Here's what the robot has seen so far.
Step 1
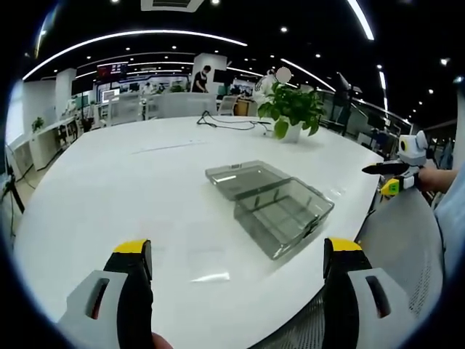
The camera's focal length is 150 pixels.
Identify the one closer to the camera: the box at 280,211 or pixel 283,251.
Pixel 283,251.
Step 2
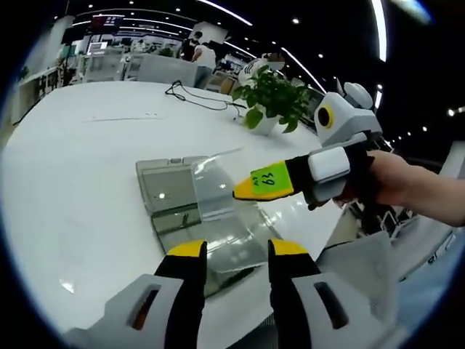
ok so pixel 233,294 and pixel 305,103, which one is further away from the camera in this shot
Pixel 305,103.
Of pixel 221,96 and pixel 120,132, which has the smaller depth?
Pixel 120,132.
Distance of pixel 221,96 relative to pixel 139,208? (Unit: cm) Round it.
106 cm.
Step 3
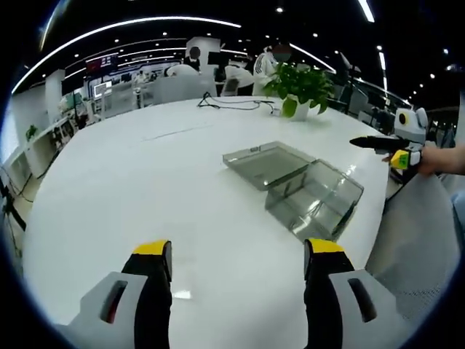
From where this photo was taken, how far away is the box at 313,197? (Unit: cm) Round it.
25 cm.
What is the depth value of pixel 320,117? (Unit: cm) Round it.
84 cm.
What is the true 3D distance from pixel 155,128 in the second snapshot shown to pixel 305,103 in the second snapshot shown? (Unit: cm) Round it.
60 cm.
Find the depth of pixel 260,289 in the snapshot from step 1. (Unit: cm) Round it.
15 cm.
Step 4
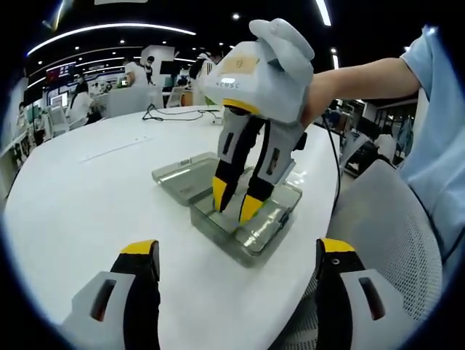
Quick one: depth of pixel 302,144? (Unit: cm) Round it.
15 cm.
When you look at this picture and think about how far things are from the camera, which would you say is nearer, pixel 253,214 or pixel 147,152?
Pixel 253,214.
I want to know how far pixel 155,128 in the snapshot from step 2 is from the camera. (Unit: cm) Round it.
38 cm.
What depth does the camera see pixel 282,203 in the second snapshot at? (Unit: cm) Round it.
36 cm.
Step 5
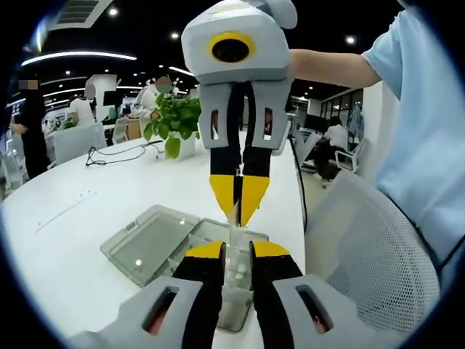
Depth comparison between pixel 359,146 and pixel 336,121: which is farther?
Pixel 336,121.
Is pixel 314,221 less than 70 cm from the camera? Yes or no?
Yes.
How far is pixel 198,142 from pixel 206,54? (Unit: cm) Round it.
96 cm.
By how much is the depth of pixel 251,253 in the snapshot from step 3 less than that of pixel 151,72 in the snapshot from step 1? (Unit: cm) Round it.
418 cm.
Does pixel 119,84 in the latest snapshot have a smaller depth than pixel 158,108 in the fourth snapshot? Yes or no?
No.
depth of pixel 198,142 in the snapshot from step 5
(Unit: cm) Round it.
100 cm.
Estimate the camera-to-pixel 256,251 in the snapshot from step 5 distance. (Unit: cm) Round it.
9 cm.
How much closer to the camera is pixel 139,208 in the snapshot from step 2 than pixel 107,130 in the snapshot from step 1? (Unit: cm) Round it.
47 cm.
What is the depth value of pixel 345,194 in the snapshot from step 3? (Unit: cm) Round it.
24 cm.
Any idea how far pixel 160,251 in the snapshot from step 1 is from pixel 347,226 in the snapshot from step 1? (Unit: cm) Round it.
36 cm.
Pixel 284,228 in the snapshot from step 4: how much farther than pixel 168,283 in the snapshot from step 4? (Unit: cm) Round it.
11 cm.
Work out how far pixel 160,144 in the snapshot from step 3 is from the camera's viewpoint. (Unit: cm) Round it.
39 cm.
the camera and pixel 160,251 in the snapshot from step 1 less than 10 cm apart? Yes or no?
No.
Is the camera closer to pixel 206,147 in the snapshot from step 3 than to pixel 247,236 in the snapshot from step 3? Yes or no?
No.
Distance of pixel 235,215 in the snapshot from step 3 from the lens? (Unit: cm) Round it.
22 cm.
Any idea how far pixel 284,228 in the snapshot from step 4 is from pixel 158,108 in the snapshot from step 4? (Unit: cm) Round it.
120 cm.
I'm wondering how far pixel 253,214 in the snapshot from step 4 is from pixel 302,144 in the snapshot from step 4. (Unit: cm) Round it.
9 cm.
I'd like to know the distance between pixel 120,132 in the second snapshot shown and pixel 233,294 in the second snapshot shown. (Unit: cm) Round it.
42 cm.
